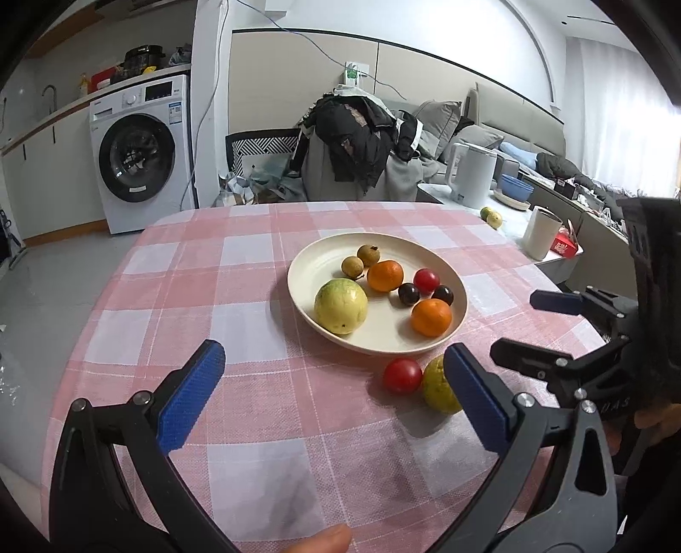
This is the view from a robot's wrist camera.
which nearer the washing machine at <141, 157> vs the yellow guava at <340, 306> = The yellow guava
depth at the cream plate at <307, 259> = 370 millimetres
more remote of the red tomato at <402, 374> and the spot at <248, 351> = The spot at <248, 351>
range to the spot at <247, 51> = 1510 millimetres
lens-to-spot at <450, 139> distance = 1946 millimetres
